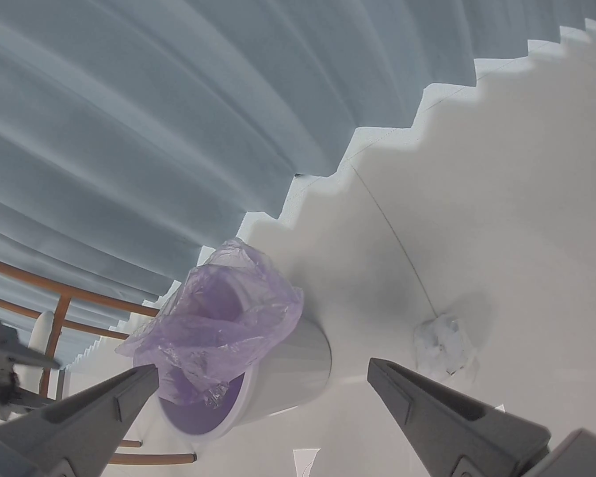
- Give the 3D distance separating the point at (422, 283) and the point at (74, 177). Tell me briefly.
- It's about 0.814 m.
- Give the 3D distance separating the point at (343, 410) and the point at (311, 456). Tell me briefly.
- It's about 0.108 m.
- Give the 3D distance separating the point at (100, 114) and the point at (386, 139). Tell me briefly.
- It's about 0.650 m.
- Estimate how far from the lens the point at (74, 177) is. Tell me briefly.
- I'd say 0.416 m.
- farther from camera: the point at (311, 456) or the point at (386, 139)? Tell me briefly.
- The point at (386, 139) is further away.
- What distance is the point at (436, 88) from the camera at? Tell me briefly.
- The depth is 0.482 m.
